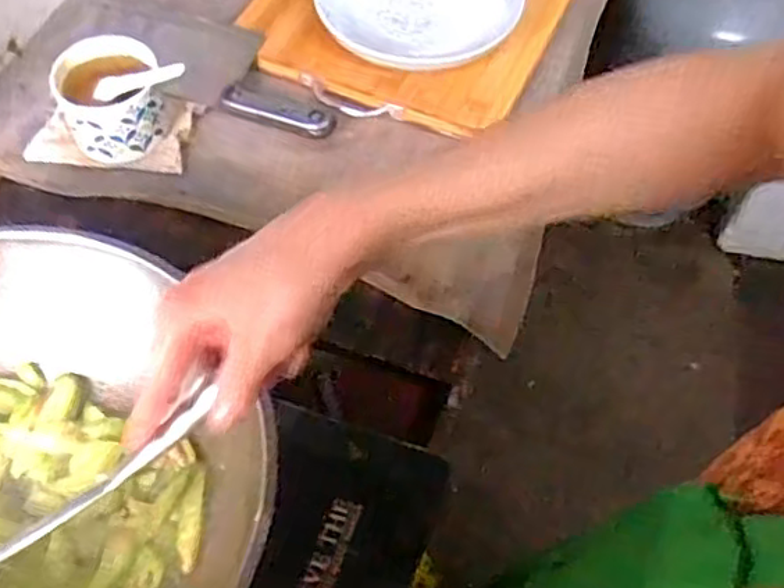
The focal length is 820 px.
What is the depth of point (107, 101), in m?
0.679
